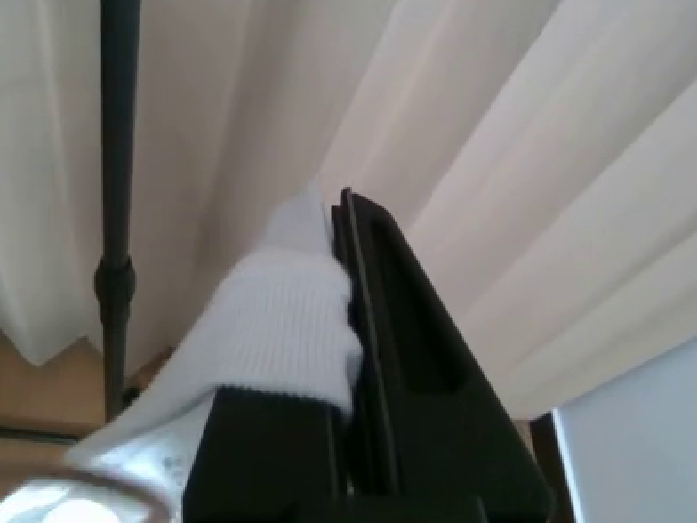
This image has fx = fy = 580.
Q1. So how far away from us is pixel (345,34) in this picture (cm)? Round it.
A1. 55 cm.

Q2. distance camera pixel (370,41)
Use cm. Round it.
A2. 56 cm.

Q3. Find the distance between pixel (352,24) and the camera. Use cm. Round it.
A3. 55 cm.

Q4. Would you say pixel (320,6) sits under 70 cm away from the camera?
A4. Yes.

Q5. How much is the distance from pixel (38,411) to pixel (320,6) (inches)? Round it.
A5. 39 in.

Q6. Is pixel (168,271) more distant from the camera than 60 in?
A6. No.

